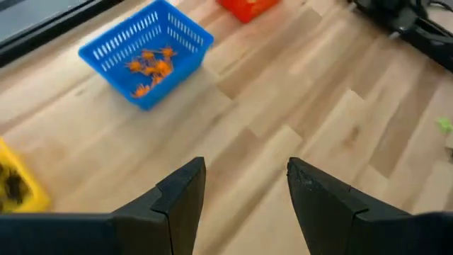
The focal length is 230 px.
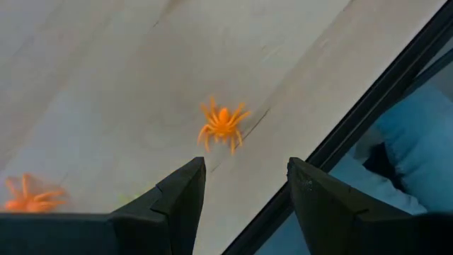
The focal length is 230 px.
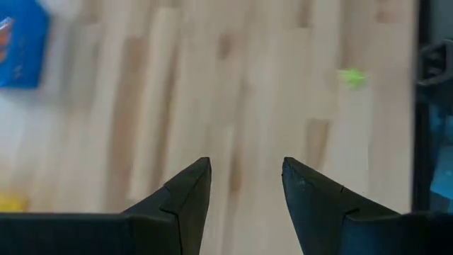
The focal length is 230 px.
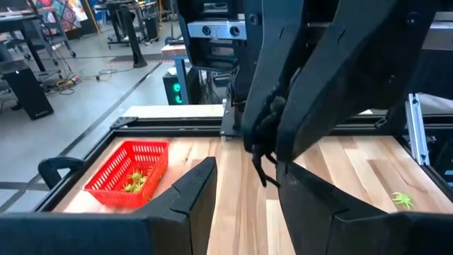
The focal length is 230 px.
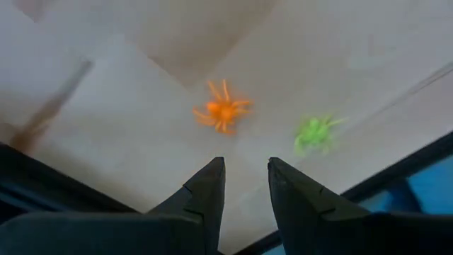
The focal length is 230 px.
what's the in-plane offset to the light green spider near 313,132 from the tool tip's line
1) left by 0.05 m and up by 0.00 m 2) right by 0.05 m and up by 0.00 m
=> 2
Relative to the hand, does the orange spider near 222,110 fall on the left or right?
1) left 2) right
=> 1
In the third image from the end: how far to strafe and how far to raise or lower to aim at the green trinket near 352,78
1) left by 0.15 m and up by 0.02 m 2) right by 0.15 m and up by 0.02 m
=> 2
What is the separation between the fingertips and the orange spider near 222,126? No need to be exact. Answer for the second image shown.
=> 0.04 m
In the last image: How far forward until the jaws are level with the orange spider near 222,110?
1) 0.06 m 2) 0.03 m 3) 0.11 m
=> 2
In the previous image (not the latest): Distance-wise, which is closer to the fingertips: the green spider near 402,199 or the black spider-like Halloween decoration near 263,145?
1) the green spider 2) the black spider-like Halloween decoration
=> 2
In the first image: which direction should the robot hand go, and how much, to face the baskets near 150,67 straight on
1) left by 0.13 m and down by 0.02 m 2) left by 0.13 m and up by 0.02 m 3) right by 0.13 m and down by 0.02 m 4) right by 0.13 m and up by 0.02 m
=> 2
